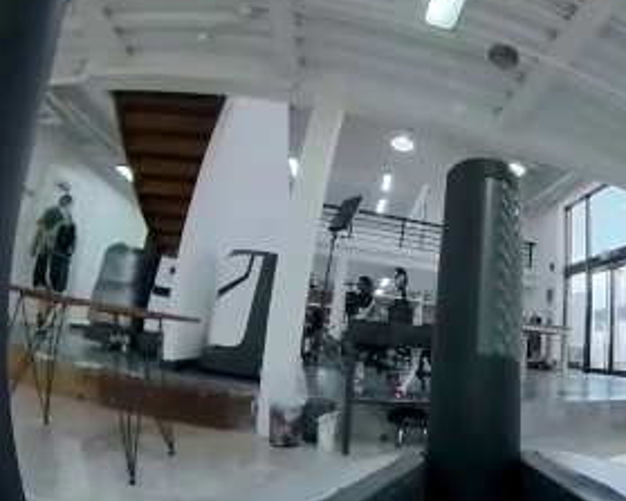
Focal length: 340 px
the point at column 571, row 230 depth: 5.79 m.
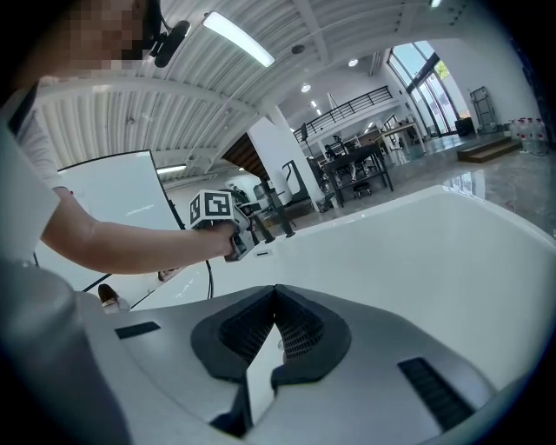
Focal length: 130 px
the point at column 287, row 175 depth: 3.41 m.
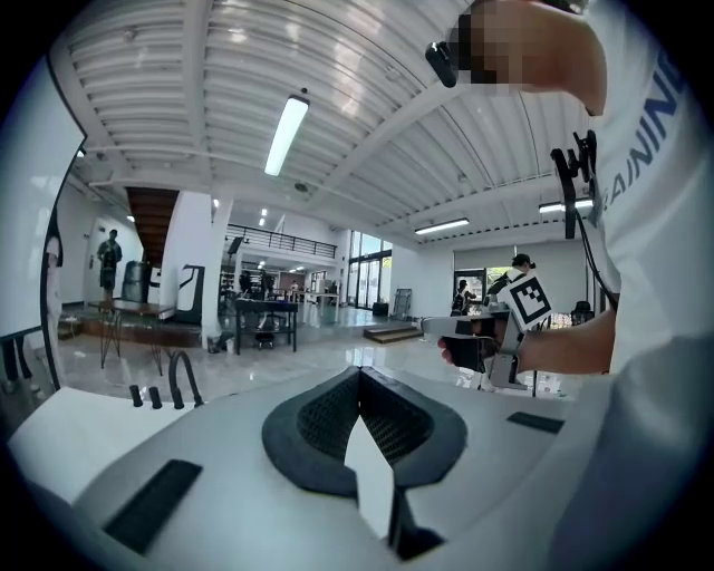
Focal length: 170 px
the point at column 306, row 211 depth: 3.25 m.
